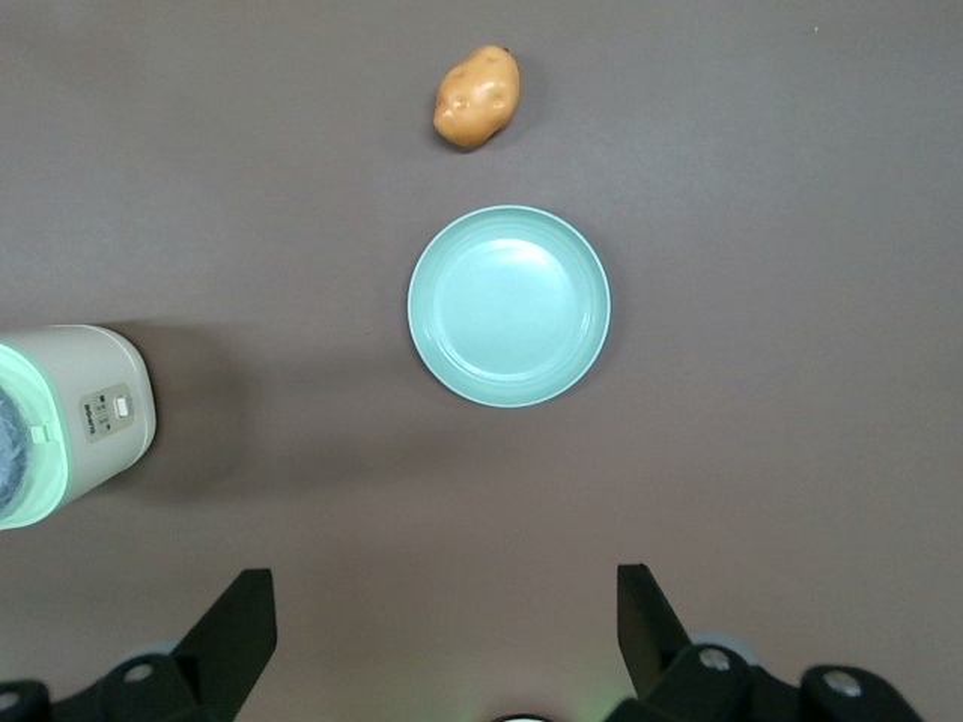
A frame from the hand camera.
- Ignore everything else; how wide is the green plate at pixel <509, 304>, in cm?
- approximately 19.9 cm
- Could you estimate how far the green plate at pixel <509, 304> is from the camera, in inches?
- approximately 23.0 in
